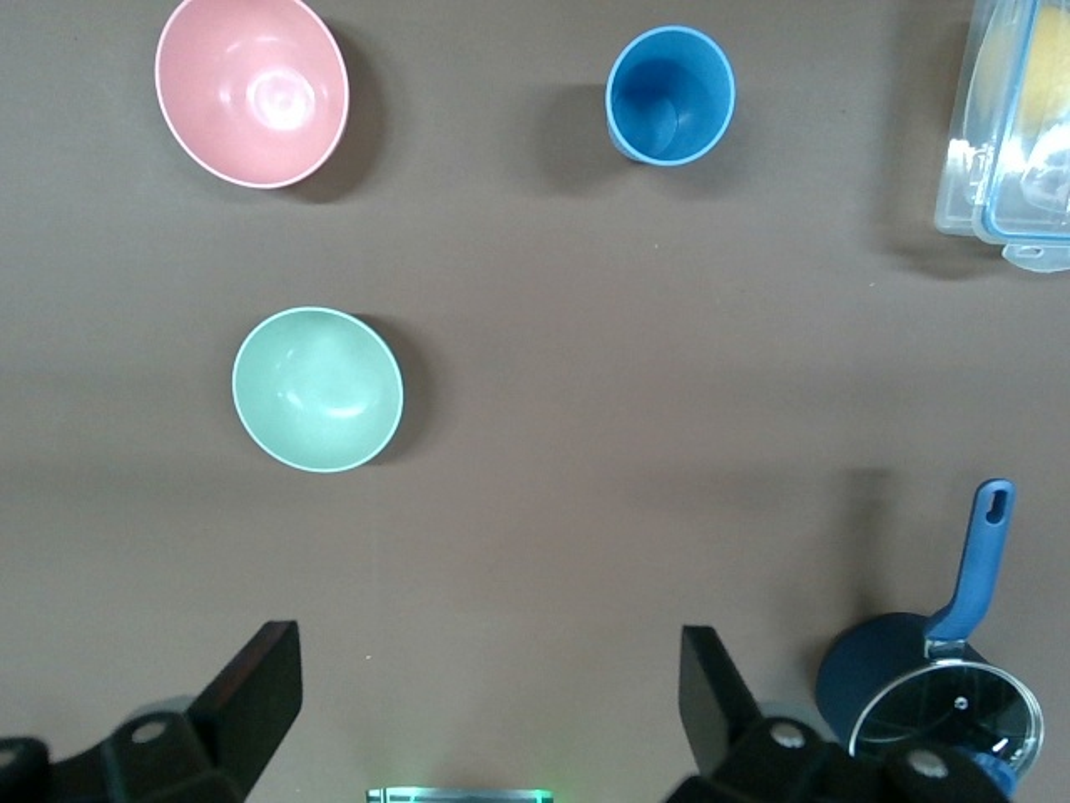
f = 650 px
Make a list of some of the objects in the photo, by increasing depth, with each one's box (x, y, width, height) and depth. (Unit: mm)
1. clear plastic food container: [935, 0, 135, 273]; 396 mm
2. pink bowl: [155, 0, 194, 187]; 428 mm
3. blue cup: [605, 25, 131, 141]; 431 mm
4. blue cup: [816, 480, 227, 316]; 494 mm
5. green bowl: [232, 306, 171, 167]; 499 mm

